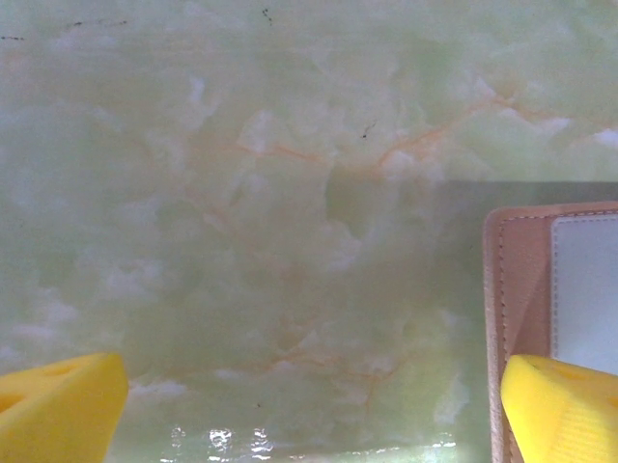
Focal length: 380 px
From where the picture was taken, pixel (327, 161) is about 10.6 cm away.
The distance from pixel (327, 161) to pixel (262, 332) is 5.1 cm.
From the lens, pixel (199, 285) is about 10.3 cm away.
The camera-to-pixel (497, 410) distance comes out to 10.9 cm.
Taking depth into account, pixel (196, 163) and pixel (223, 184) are 0.9 cm apart.
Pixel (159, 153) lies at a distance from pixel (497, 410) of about 12.0 cm.
